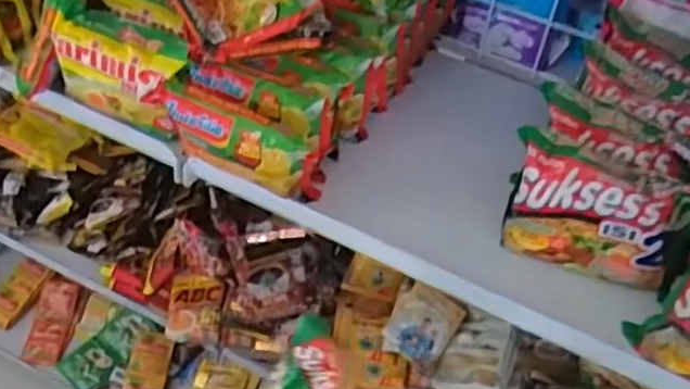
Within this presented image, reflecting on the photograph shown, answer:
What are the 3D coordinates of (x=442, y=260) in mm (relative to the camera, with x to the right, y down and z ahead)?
(139, 96, 1033)

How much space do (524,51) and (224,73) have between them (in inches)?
13.62

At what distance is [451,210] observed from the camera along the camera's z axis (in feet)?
3.339

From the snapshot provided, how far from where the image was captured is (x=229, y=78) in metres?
0.644

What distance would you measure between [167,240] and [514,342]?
19.71 inches

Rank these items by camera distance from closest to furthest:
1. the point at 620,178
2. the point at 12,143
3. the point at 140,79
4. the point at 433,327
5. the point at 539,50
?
the point at 620,178
the point at 140,79
the point at 539,50
the point at 433,327
the point at 12,143

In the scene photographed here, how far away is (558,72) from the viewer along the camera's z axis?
80.6 cm

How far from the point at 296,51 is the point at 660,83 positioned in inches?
13.02

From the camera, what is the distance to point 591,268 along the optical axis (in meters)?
0.623

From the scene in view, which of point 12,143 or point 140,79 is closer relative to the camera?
point 140,79

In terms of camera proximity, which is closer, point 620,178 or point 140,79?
point 620,178

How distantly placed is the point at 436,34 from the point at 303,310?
0.404 meters

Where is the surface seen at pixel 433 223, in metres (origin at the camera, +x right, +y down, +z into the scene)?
(0.126, 0.042, 1.032)

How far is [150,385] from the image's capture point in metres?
1.282

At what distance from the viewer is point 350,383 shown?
355mm

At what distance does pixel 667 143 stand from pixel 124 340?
1.079 metres

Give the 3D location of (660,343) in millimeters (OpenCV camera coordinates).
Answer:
(256, 122, 581)

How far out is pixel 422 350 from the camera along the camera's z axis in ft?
3.017

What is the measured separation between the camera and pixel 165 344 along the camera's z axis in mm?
1319

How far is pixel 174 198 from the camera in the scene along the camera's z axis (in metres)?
1.084

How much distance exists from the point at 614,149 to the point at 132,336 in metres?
1.034

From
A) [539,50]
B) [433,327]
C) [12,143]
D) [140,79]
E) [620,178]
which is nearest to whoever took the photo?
[620,178]

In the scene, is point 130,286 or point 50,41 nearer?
point 50,41
